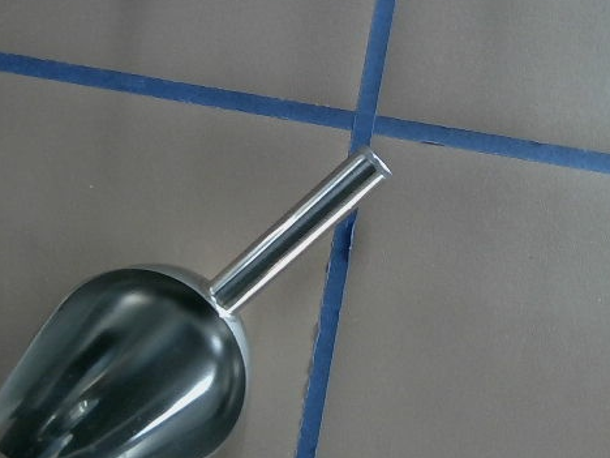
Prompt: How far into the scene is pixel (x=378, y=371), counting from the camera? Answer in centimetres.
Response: 32 centimeters.

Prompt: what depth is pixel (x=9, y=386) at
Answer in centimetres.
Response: 29 centimeters.

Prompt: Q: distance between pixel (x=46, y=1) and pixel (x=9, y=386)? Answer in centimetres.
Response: 20 centimeters.

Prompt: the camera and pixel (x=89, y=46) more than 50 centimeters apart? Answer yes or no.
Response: No.

